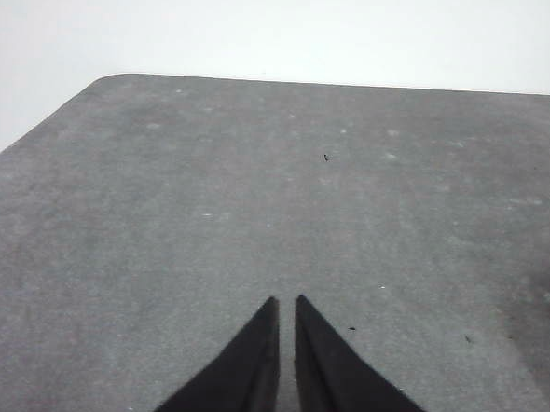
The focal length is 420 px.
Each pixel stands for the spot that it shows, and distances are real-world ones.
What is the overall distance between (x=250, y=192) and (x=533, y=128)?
42.7 cm

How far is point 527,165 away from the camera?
47.8 cm

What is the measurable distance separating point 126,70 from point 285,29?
0.876 ft

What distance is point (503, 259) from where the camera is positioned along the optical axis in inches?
13.08

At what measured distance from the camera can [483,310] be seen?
285 mm

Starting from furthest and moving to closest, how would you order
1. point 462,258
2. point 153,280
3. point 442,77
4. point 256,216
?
point 442,77 → point 256,216 → point 462,258 → point 153,280

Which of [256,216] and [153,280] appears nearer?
[153,280]

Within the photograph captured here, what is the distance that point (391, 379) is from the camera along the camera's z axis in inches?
9.34

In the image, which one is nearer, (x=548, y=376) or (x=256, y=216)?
(x=548, y=376)

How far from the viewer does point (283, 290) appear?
29.5 cm

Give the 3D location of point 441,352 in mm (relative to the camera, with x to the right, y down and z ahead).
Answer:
(101, 89, 254)

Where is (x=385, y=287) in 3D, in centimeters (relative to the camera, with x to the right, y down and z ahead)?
(7.9, 5.8, 30.1)

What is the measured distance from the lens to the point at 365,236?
352mm

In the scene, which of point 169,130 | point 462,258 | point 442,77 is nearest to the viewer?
point 462,258

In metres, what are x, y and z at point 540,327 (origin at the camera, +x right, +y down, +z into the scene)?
(0.173, 0.080, 0.273)

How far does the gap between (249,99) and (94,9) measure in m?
0.273

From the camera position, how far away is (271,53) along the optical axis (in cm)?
68.2

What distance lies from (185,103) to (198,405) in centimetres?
57.4

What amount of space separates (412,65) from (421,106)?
0.318 ft

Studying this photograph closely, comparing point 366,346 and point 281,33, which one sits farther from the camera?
point 281,33

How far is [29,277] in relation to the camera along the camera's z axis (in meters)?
0.298

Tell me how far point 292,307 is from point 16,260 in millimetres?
203

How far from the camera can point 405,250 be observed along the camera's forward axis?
33.8 cm
